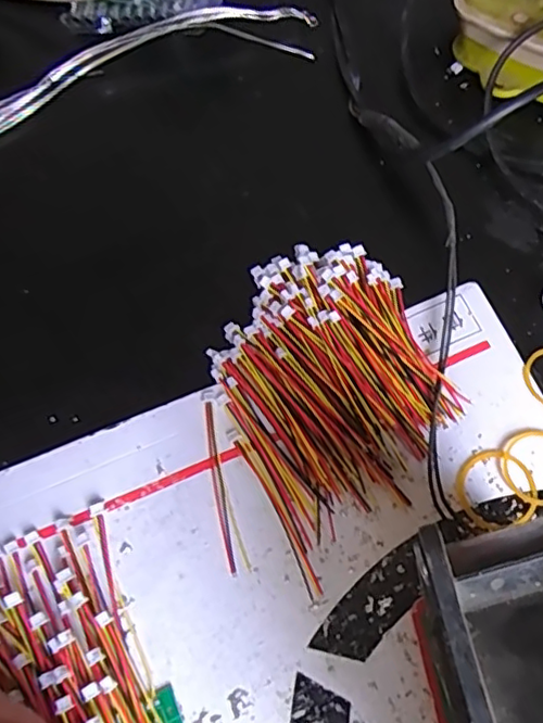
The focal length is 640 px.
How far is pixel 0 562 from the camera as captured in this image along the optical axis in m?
0.26

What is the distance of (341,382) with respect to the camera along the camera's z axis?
0.26 m

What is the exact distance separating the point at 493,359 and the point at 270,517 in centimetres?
11.3

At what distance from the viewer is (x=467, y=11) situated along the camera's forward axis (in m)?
0.30

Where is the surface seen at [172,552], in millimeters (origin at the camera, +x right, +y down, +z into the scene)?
(-34, 72, 252)

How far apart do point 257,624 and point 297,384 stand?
92 millimetres

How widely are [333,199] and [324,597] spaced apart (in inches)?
9.84

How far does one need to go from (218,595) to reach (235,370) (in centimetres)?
8.9

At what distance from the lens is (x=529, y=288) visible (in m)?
0.27

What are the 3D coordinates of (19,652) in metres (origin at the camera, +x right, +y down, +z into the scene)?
(-0.084, 0.102, 0.242)

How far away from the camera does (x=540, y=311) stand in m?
0.27

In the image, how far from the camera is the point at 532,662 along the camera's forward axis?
0.383ft

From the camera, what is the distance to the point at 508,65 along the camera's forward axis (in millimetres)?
293

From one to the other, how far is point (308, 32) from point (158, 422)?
236 mm

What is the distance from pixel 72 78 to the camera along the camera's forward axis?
350 millimetres

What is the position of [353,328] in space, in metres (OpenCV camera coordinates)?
(0.036, -0.013, 0.262)

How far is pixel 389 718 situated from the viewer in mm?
216
